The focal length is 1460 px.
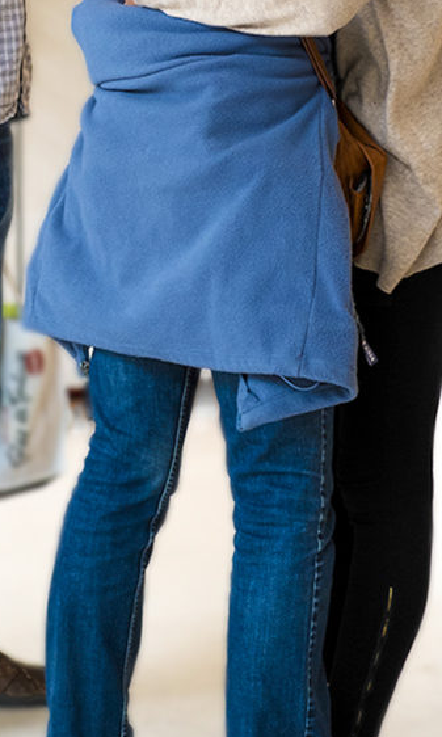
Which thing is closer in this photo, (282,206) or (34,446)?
(282,206)

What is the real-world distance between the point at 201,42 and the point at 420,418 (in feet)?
1.80

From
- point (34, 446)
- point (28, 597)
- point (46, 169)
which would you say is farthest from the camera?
point (46, 169)

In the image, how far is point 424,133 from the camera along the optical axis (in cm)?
172

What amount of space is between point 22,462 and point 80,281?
220 cm

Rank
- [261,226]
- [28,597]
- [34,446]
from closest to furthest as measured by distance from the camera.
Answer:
[261,226], [28,597], [34,446]

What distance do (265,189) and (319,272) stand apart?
0.36 feet

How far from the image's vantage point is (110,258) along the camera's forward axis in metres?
1.71

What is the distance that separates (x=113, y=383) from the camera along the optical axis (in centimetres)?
176

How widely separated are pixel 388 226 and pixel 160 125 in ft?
0.99

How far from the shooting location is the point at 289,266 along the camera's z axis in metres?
1.63

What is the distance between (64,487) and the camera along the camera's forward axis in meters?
3.96

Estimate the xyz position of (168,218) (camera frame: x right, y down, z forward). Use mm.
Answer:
(-60, -173, 1670)

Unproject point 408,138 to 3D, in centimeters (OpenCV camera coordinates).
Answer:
(22, -27, 171)

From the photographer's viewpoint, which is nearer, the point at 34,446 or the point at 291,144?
the point at 291,144

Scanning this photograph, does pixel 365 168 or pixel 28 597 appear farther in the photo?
pixel 28 597

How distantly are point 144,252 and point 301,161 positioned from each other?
21 centimetres

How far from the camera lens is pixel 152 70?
5.49ft

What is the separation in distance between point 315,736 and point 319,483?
12.4 inches

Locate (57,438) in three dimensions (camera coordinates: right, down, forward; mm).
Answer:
(-447, 190, 4001)

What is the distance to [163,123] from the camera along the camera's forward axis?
1.66 meters

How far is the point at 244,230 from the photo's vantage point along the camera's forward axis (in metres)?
1.63

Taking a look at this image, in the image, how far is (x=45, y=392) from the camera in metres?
3.95
